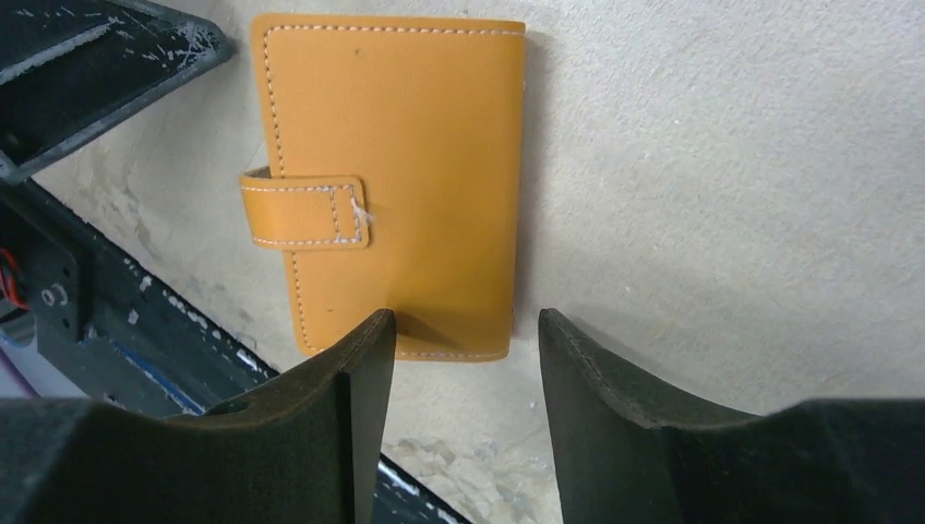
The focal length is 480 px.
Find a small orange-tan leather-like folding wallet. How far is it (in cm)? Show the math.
Position in the image: (380, 201)
Endpoints: (241, 179), (517, 193)
Apparent size = sqrt((517 - 241)**2 + (193 - 179)**2) = 276 px
Physical size ~ 8.1 cm
Distance = focal length * physical size / apparent size = 480 * 8.1 / 276 = 14.1 cm
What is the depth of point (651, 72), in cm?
12.7
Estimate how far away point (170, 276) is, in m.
0.25
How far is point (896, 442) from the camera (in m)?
0.03
